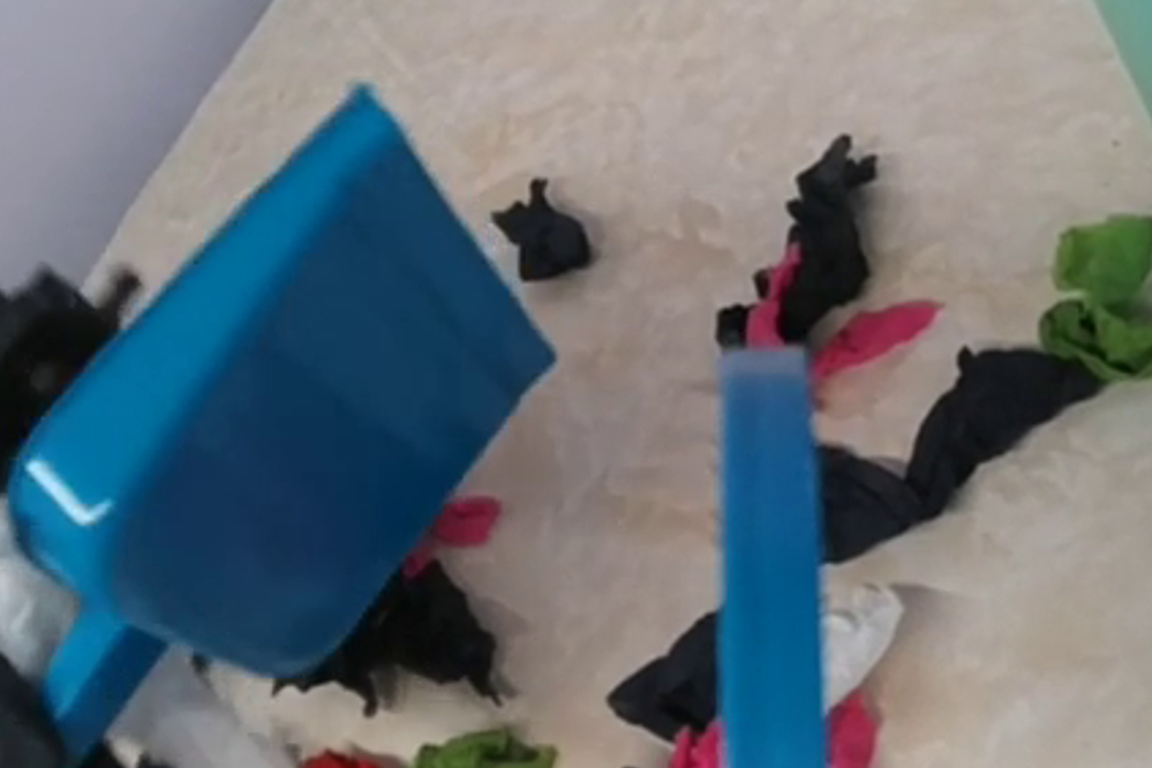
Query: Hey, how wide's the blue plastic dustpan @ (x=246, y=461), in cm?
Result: 13.3 centimetres
